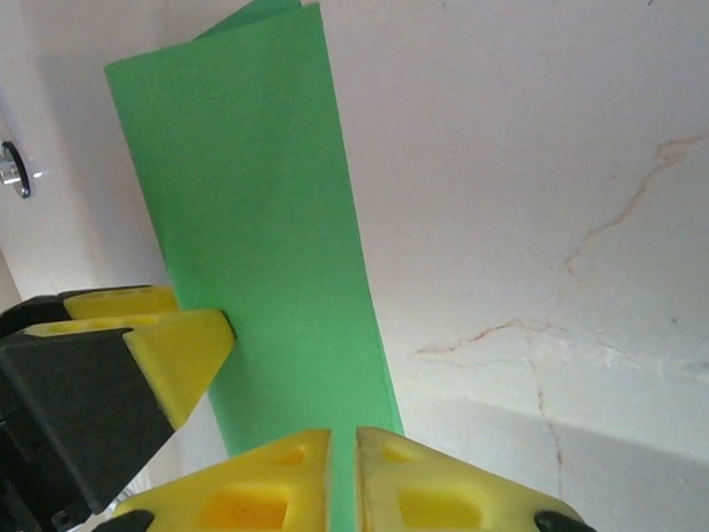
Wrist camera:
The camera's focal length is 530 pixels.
[request] Give the depth of the spot at (431, 276) relative to the camera.
[reply] 0.138 m
[request] Give the depth of the spot at (291, 200) relative to the camera.
[reply] 0.166 m
[request] Give the depth of the spot at (291, 477) relative to the camera.
[reply] 0.072 m
[request] Give the depth of the spot at (42, 489) relative to the camera.
[reply] 0.163 m
[request] Give the depth of the spot at (353, 73) relative to the camera.
[reply] 0.133 m
[request] Give the depth of the spot at (388, 204) relative to the camera.
[reply] 0.140 m
